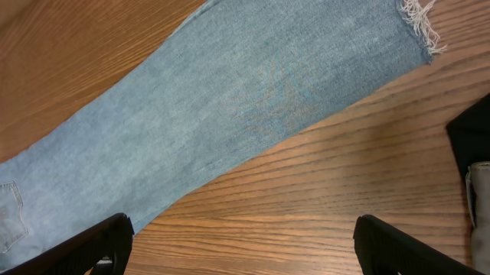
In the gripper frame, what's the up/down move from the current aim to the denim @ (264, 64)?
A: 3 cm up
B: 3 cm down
A: 3 cm up
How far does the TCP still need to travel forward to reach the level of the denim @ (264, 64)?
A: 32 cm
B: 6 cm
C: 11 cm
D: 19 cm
D: 19 cm
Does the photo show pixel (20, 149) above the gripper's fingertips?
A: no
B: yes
B: yes
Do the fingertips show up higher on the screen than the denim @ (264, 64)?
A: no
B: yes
A: no
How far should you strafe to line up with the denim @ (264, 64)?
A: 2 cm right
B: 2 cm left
A: 2 cm right
